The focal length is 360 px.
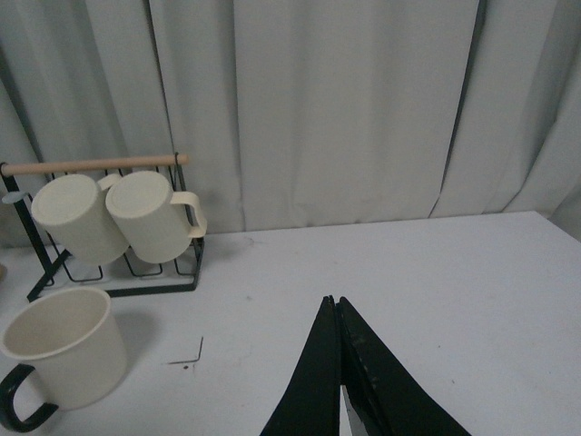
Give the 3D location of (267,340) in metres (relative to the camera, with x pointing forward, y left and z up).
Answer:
(0.432, 0.028, -0.141)

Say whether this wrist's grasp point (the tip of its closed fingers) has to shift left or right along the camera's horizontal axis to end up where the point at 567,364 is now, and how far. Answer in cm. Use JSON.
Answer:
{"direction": "right", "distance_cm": 29.6}

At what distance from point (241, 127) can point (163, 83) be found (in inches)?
4.57

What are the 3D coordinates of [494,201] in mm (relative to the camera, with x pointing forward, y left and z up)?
(664, -376, 39)

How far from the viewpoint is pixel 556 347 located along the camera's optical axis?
1.361ft

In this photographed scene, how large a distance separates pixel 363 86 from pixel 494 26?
18.1cm

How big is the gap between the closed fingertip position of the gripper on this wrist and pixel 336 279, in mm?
436

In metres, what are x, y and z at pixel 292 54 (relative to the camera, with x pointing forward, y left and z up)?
(0.468, -0.003, 0.219)

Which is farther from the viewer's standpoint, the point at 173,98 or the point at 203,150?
the point at 203,150

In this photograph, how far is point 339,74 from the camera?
49.2 cm

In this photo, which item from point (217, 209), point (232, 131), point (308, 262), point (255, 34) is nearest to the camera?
point (255, 34)

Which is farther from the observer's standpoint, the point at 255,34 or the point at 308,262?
the point at 308,262

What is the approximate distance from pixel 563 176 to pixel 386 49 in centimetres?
40.8

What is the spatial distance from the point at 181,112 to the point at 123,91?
0.246 feet

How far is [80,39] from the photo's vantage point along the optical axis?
1.447ft

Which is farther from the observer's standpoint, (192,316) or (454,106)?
(454,106)

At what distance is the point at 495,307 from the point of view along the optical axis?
1.555 ft

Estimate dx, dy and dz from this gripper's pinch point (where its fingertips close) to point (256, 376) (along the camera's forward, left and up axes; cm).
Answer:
(28.7, 4.5, -14.3)

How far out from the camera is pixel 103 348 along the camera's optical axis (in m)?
0.344

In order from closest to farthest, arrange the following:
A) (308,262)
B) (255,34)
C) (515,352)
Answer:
1. (515,352)
2. (255,34)
3. (308,262)

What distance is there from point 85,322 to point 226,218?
0.277 m

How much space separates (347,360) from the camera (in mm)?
80

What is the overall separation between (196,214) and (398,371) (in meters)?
0.397

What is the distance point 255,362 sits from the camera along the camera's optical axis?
1.322ft

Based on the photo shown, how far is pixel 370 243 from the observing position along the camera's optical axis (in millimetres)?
606

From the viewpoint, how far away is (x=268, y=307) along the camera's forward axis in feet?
1.576

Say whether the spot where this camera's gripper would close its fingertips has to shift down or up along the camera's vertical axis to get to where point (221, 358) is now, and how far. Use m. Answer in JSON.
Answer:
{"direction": "down", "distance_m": 0.132}
